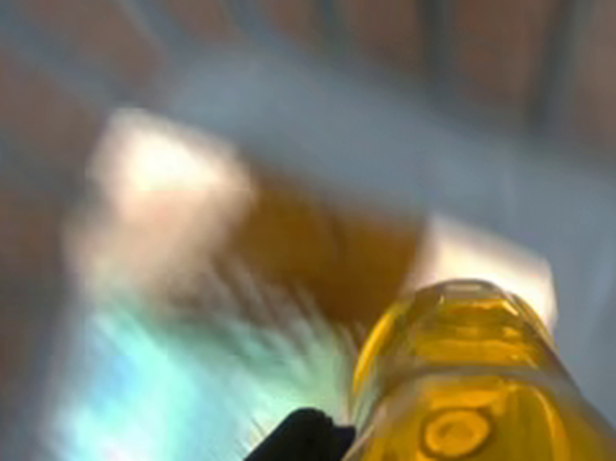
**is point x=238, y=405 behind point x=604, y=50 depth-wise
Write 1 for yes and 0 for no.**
1

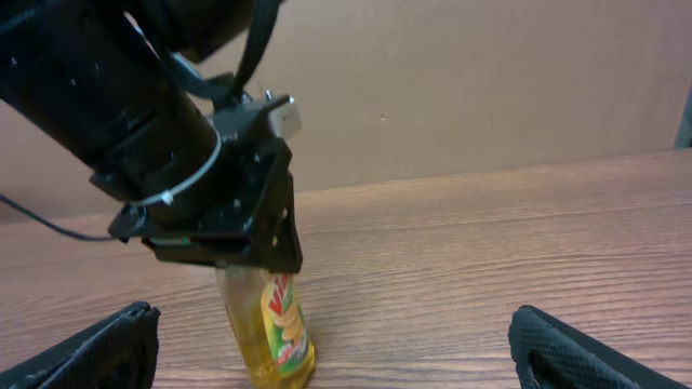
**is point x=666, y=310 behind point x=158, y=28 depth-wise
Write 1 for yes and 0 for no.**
1

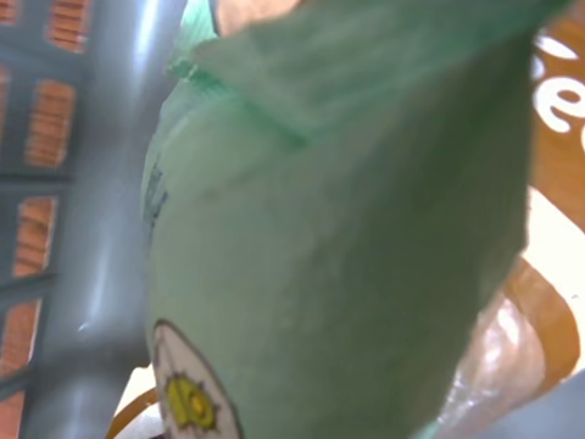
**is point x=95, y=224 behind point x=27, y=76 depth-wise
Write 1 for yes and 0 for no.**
1

